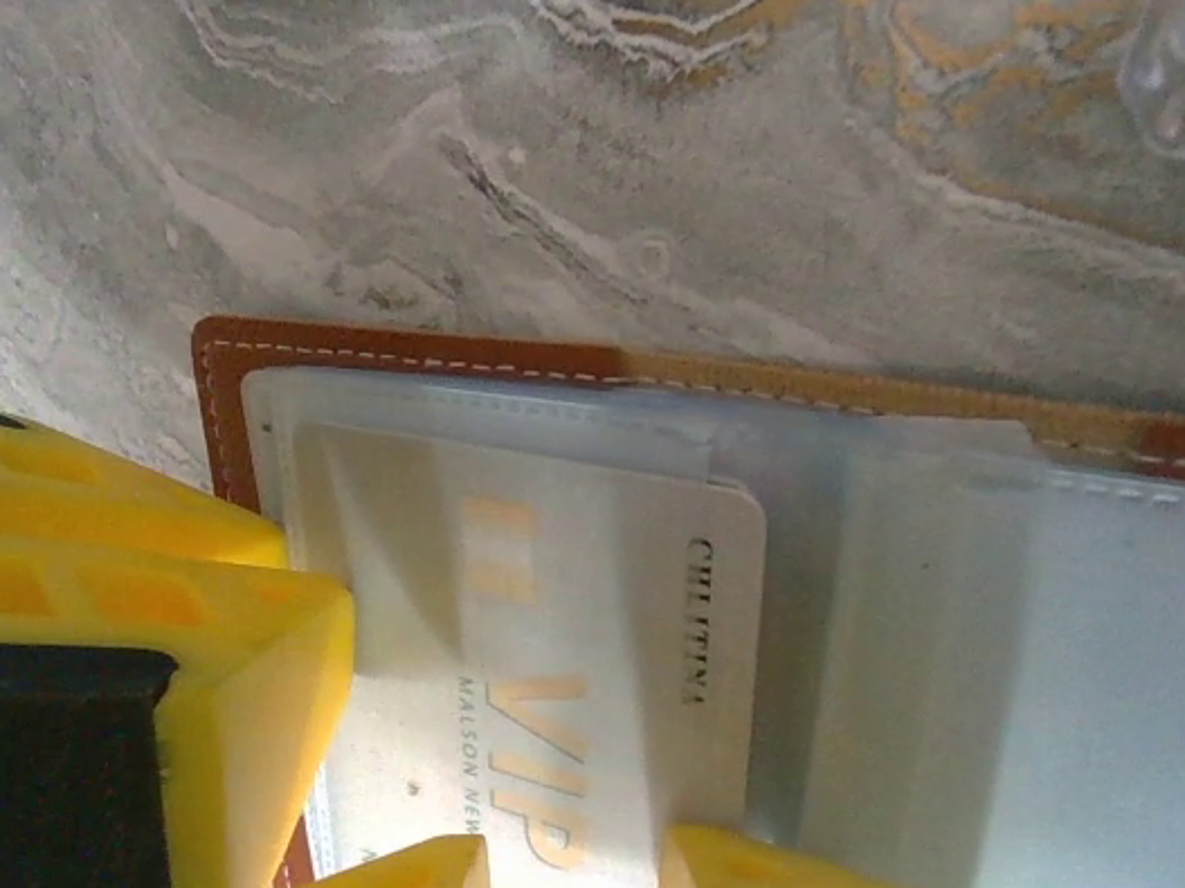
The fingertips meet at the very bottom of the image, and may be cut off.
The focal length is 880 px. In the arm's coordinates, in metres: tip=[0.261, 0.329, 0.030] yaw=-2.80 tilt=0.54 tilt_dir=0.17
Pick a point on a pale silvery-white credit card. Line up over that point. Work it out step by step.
Pale silvery-white credit card: at (590, 650)
Where the gripper would land: (601, 844)
Offset right in the image ~ -0.001 m
Offset up in the image ~ 0.025 m
Image right, in the arm's axes = (cos(yaw), sin(yaw)) = (cos(-2.80), sin(-2.80)) = (-0.942, -0.335)
Image up, in the arm's axes = (-sin(yaw), cos(yaw)) = (0.335, -0.942)
Move = offset right * image right + offset up * image up = -0.001 * (-0.942, -0.335) + 0.025 * (0.335, -0.942) = (0.009, -0.023) m
Goal = tip + move = (0.261, 0.329) + (0.009, -0.023) = (0.270, 0.306) m
Distance to move = sqrt(0.009**2 + (-0.023)**2) = 0.025 m
Lined up before the move (within 0.02 m)? 0.025 >= 0.02, so no
